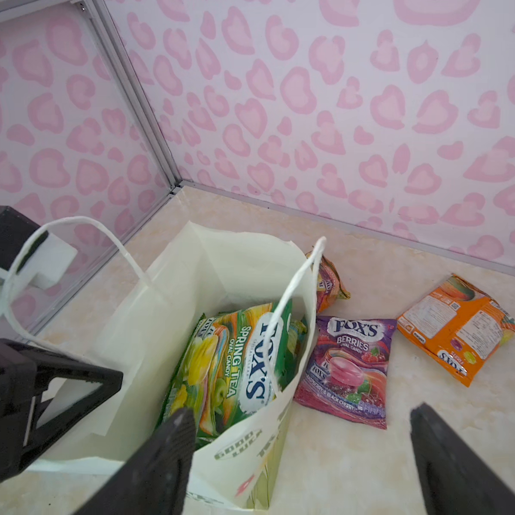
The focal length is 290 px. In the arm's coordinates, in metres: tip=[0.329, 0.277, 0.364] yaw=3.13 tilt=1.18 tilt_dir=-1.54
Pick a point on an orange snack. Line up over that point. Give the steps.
Orange snack: pixel (458, 329)
Where the gripper would land: (326, 499)
Gap right in the image ≈ 0.214 m
Gap up in the image ≈ 0.194 m
Image right, in the arm's axes = (cos(yaw), sin(yaw)) = (cos(3.13), sin(3.13)) = (-1.000, 0.012)
Image up, in the arm's axes = (-sin(yaw), cos(yaw)) = (-0.012, -1.000)
Move = gap right × image right + gap up × image up = 0.214 × (-1.000, 0.012) + 0.194 × (-0.012, -1.000) = (-0.216, -0.191) m
New position = tip + move = (0.329, 0.277) + (-0.216, -0.191) = (0.113, 0.086) m
Distance to move = √((-0.216)² + (-0.191)²) = 0.288 m
Lined up to begin with (within 0.02 m)? 0.288 ≥ 0.02, so no
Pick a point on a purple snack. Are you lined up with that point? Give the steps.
Purple snack: pixel (350, 370)
Where the gripper would land: (326, 499)
Gap right in the image ≈ 0.042 m
Gap up in the image ≈ 0.136 m
Image right, in the arm's axes = (cos(yaw), sin(yaw)) = (cos(3.13), sin(3.13)) = (-1.000, 0.012)
Image up, in the arm's axes = (-sin(yaw), cos(yaw)) = (-0.012, -1.000)
Move = gap right × image right + gap up × image up = 0.042 × (-1.000, 0.012) + 0.136 × (-0.012, -1.000) = (-0.044, -0.135) m
New position = tip + move = (0.329, 0.277) + (-0.044, -0.135) = (0.285, 0.142) m
Distance to move = √((-0.044)² + (-0.135)²) = 0.142 m
Lined up (within 0.02 m)? 0.142 ≥ 0.02, so no
